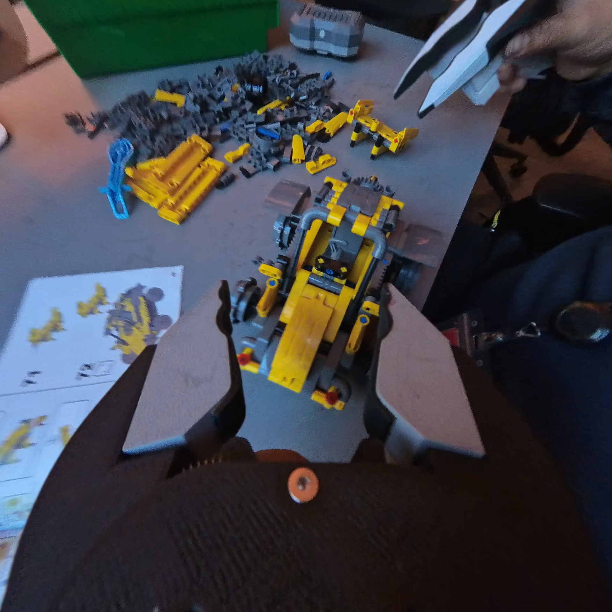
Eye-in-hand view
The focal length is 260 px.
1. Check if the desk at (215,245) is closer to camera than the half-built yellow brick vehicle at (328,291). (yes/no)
no
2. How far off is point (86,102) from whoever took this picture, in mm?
326 mm
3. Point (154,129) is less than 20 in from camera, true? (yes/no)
yes
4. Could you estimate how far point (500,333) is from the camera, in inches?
8.5 in
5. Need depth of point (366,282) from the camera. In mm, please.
157 mm
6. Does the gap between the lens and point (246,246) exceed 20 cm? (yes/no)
yes
